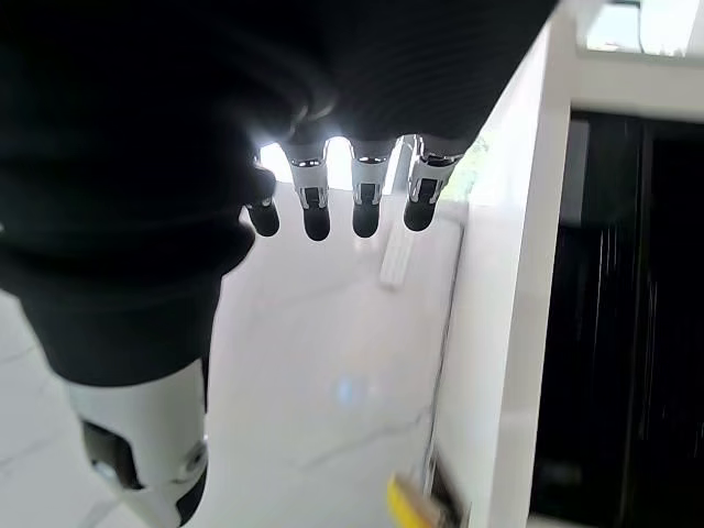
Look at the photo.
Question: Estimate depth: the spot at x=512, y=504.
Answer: about 352 mm

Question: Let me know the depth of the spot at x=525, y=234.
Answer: about 402 mm

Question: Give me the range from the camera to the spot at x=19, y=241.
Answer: about 46 mm

